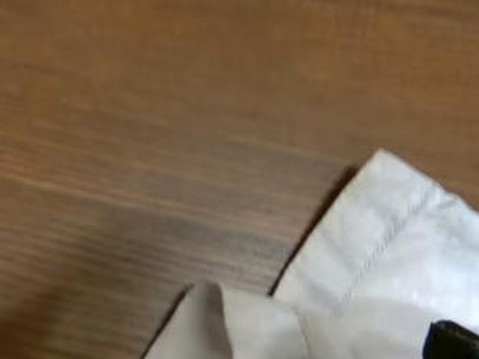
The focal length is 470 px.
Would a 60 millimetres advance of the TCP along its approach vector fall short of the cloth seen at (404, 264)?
Yes
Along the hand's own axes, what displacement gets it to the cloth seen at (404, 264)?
Right by 87 millimetres / down by 53 millimetres / forward by 95 millimetres
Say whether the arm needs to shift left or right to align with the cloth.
Right
